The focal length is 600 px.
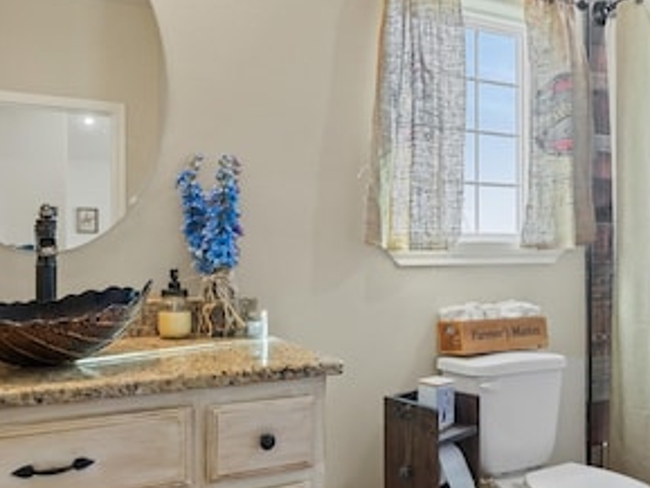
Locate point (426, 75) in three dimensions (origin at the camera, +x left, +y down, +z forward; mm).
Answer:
(-334, -556, 2001)

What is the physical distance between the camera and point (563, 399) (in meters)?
2.38

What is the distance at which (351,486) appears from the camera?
1957 millimetres

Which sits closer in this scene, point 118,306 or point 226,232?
point 118,306

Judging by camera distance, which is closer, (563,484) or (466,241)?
(563,484)

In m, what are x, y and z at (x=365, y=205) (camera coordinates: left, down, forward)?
(-0.13, -0.12, 1.98)

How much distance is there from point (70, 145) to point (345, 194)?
0.83 m

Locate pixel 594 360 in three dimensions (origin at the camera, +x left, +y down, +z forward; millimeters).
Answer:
(-1092, 475, 2433)

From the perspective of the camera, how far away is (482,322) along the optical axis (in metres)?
2.08

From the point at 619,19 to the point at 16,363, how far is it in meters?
2.51

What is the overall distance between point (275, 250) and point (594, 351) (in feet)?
4.73

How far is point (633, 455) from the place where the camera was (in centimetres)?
235

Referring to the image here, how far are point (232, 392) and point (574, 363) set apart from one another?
1716mm

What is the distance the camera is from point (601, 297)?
2.45 meters

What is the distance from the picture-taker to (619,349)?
7.97 feet

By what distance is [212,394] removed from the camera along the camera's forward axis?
1187 millimetres

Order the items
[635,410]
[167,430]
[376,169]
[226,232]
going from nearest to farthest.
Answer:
[167,430], [226,232], [376,169], [635,410]

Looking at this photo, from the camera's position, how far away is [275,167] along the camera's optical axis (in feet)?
6.06

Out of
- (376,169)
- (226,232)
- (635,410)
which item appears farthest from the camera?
(635,410)

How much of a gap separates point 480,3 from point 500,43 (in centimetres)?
19

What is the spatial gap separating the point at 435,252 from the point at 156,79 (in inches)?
42.2

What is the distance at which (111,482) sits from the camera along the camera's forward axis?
1085mm

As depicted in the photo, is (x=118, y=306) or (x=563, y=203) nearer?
(x=118, y=306)
